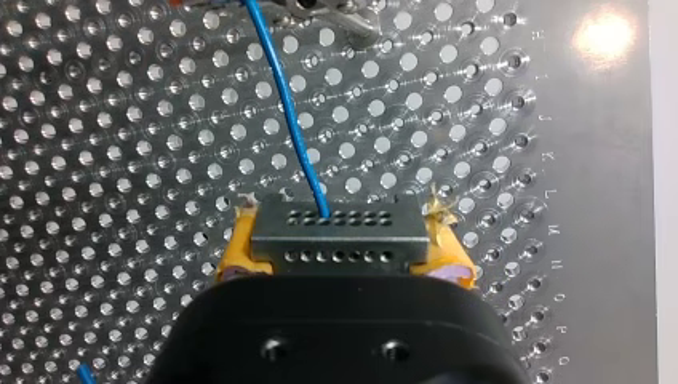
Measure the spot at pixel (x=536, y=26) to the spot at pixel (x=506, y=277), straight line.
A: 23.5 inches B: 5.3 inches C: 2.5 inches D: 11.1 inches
B
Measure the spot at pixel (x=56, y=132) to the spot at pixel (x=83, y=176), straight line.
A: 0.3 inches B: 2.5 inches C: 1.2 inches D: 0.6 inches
C
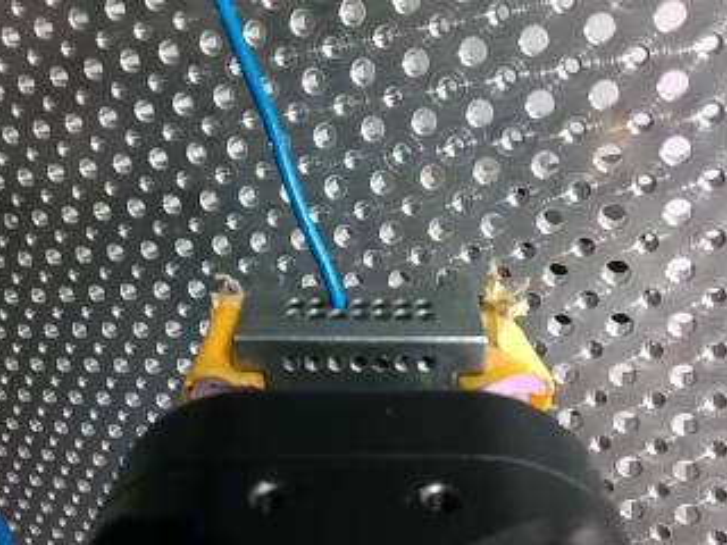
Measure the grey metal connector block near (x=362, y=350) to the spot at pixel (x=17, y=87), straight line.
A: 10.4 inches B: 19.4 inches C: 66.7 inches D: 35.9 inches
A
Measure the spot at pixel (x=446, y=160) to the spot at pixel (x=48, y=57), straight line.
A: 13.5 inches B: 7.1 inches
B
